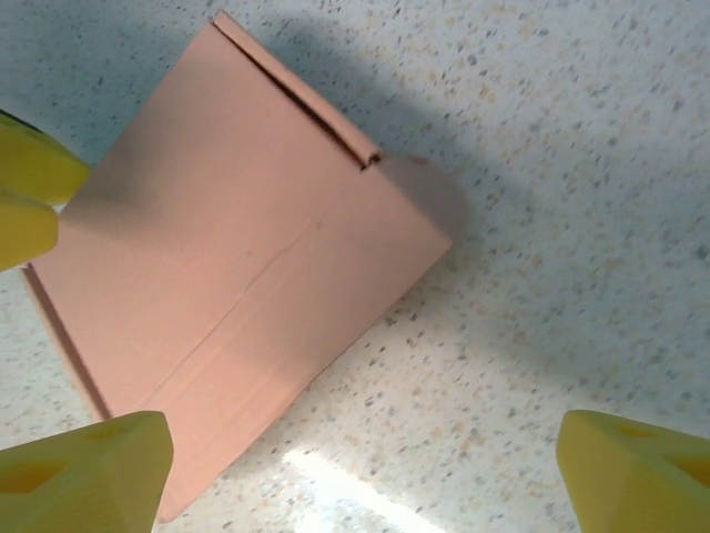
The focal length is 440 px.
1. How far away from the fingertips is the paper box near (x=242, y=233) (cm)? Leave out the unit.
9.3
